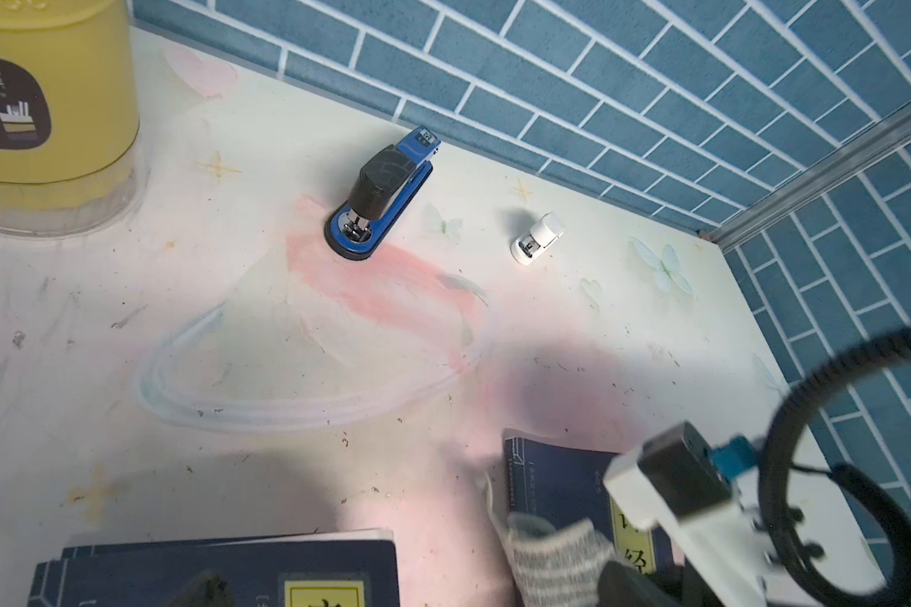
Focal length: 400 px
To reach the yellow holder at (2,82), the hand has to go left.
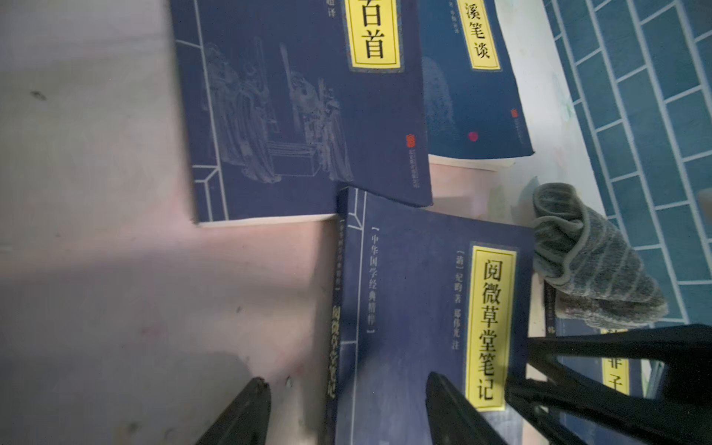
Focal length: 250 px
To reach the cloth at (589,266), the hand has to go right.
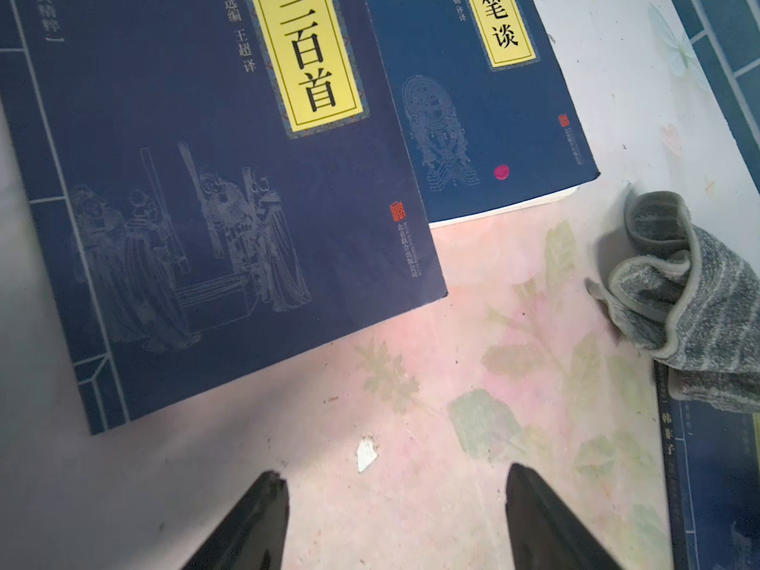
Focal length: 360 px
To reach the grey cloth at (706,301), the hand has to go right.
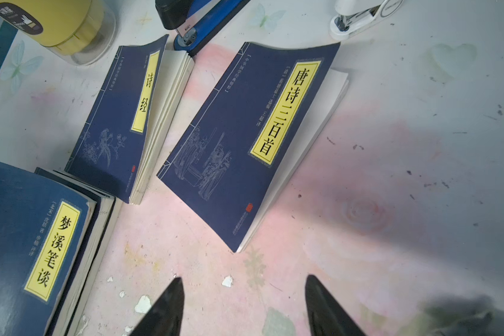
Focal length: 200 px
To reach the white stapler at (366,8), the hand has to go right.
